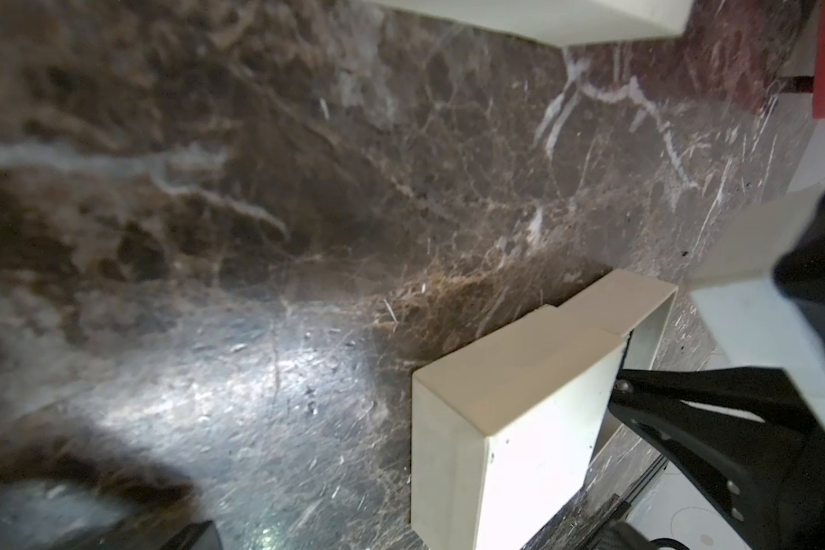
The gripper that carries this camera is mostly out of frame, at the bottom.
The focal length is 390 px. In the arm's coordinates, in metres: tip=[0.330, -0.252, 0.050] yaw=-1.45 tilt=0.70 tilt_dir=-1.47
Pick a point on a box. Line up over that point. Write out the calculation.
Box: pixel (504, 447)
Where the gripper would land: (327, 452)
Error right in the picture ≈ 0.040 m
Error up in the picture ≈ 0.003 m
Picture right, in the arm's axes = (cos(yaw), sin(yaw)) = (cos(-1.45), sin(-1.45)) = (0.121, -0.993)
Picture up, in the arm's axes = (-sin(yaw), cos(yaw)) = (0.993, 0.121)
Move = error right × picture right + error up × picture up = 0.040 × (0.121, -0.993) + 0.003 × (0.993, 0.121) = (0.008, -0.039) m
Target = tip + move = (0.330, -0.252) + (0.008, -0.039) = (0.338, -0.291) m
Distance to move = √(0.008² + (-0.039)²) = 0.040 m
Lined up before the move (within 0.02 m)? 0.040 ≥ 0.02, so no
